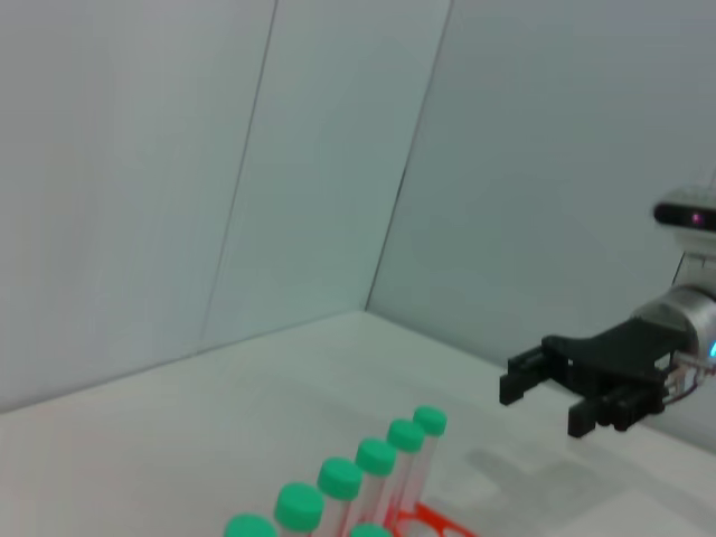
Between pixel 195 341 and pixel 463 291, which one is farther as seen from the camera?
pixel 463 291

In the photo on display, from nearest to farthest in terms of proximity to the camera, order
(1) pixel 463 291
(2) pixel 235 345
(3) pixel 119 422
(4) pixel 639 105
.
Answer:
1. (3) pixel 119 422
2. (2) pixel 235 345
3. (4) pixel 639 105
4. (1) pixel 463 291

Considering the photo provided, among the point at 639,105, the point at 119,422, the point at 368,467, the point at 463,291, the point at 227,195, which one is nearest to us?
the point at 368,467

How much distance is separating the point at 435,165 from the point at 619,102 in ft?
0.82

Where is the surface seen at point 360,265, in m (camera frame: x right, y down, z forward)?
(0.014, -0.008, 0.961)

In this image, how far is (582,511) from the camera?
1.981 ft

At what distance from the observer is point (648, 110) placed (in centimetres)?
84.7

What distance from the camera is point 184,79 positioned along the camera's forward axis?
0.54 metres

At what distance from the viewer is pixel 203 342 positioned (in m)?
0.69

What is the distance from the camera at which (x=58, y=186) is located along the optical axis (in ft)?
1.56

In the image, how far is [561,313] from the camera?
916 mm

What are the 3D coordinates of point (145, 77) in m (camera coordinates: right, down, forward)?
(-0.152, -0.144, 0.510)

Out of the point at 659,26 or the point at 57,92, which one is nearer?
the point at 57,92

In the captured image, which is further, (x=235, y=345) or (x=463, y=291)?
(x=463, y=291)

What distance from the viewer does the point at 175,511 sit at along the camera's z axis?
1.451 ft

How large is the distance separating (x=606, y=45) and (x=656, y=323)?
1.528 ft

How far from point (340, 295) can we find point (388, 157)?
0.20 meters

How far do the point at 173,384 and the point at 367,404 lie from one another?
19.6 cm

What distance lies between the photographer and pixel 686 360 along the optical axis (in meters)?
0.51

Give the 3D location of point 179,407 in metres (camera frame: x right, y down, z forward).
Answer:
(-0.144, 0.115, 0.575)

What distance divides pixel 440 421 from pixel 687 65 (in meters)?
0.64

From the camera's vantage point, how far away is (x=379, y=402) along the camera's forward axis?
0.71 m

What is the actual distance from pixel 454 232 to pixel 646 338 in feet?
1.54
